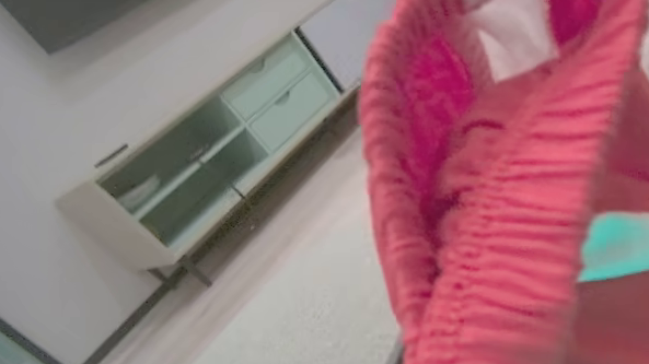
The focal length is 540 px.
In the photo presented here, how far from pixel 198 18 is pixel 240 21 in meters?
0.181

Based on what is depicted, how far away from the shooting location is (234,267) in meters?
1.971

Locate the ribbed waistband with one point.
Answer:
[489,270]

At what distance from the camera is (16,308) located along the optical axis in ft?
6.600

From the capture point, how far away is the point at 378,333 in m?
0.331

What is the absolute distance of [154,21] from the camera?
2415mm

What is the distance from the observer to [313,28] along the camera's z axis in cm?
238.9

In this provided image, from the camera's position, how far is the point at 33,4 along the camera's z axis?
2.151 m

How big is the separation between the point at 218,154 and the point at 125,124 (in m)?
0.376

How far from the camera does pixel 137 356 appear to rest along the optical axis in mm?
1869

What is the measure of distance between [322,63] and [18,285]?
1.348 m

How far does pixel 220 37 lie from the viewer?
2544 millimetres

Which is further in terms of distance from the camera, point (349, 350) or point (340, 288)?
point (340, 288)

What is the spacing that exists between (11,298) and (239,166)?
84.2 cm

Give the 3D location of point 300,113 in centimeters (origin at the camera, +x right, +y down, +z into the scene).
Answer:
(-8.5, -27.3, 232.0)

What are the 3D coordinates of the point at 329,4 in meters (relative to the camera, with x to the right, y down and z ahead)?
(0.037, -0.747, 2.459)

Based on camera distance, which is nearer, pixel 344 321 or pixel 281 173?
pixel 344 321

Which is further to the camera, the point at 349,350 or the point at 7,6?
the point at 7,6
